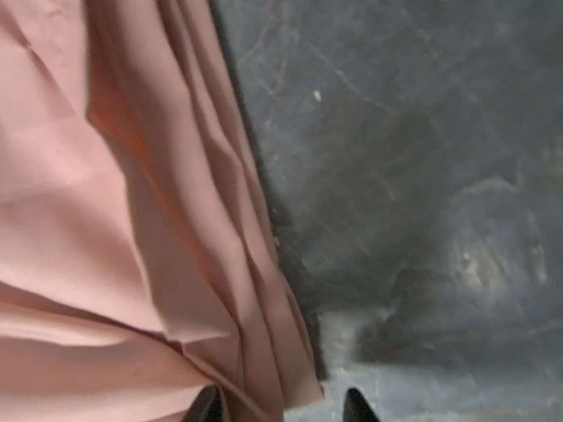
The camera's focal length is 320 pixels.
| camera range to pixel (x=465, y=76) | 7.5 cm |
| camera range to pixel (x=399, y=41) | 7.7 cm |
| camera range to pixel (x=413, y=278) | 9.3 cm |
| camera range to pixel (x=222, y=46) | 8.8 cm |
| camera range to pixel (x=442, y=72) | 7.6 cm |
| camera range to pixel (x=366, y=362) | 10.6 cm |
